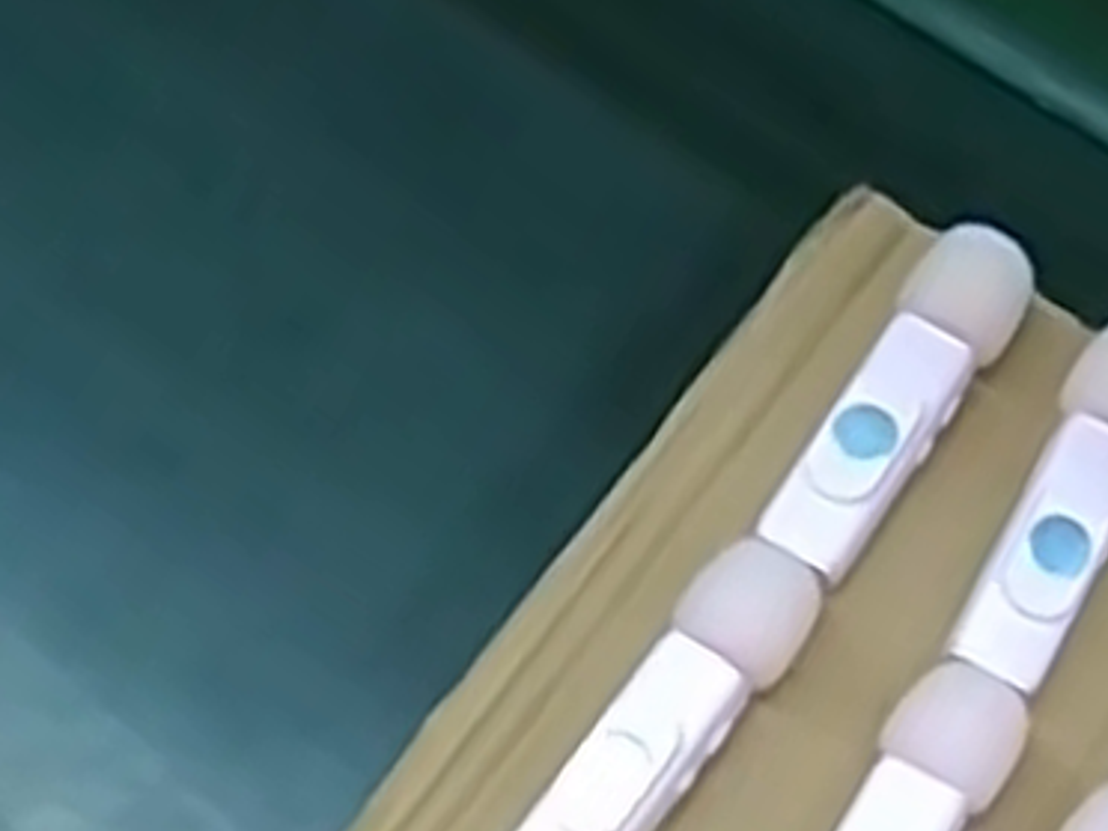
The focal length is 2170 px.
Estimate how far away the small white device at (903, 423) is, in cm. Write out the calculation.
Edge pixels: (1004, 233), (803, 563)
Actual size ≈ 6.3 cm
Size in pixels = √((1004 - 803)² + (563 - 233)²) = 386 px
Depth = focal length · actual size / size in pixels = 2170 · 6.3 / 386 = 35.4 cm
